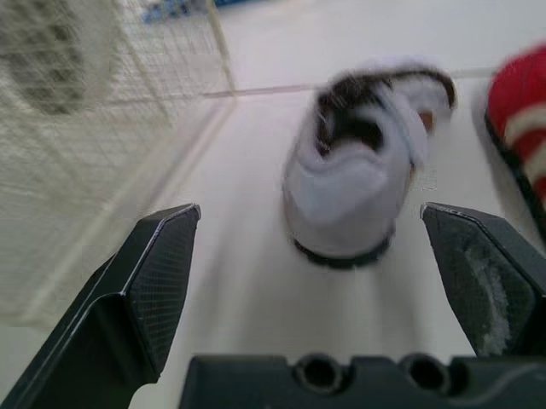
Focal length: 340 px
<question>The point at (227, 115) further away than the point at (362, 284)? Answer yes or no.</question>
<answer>yes</answer>
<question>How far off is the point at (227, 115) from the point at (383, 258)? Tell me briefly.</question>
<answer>Measured point to point, the point at (383, 258) and the point at (227, 115) are 17.2 cm apart.</answer>
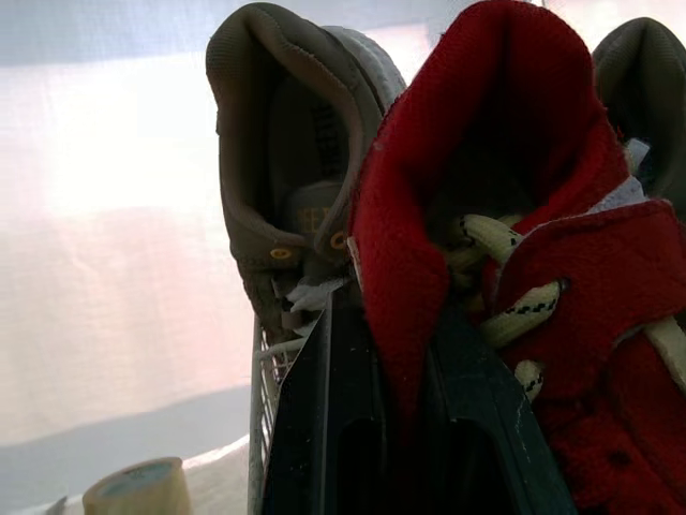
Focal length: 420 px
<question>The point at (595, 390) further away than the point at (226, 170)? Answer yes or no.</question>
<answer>no</answer>
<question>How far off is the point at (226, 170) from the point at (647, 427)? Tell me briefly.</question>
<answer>Measured point to point, the point at (647, 427) and the point at (226, 170) are 16.1 cm apart.</answer>
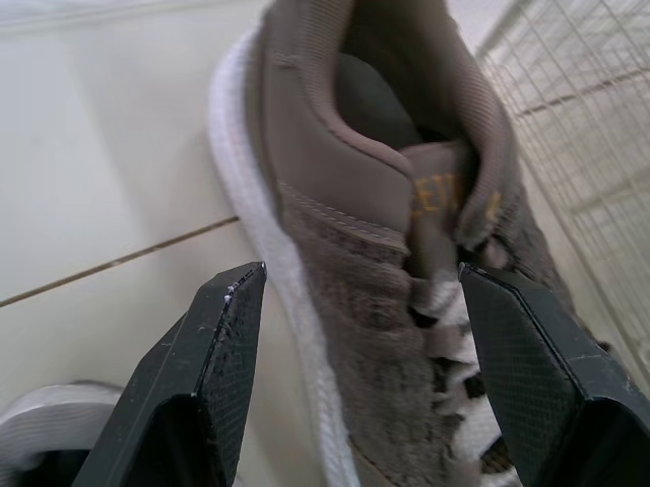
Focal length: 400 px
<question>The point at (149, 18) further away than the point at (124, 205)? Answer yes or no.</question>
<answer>yes</answer>
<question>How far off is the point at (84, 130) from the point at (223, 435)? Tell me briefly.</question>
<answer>Measured point to point, the point at (223, 435) and the point at (84, 130) are 17.2 cm apart.</answer>
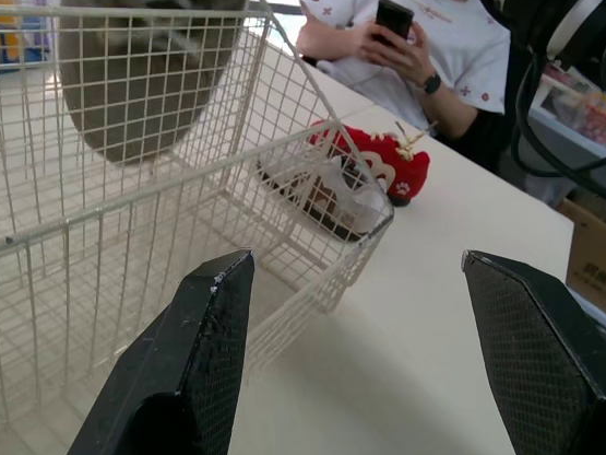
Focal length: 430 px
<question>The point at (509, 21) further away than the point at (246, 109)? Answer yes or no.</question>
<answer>no</answer>
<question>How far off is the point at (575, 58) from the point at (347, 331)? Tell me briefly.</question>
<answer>Measured point to point, the point at (347, 331) and the point at (575, 58) are 24.1 cm apart.</answer>
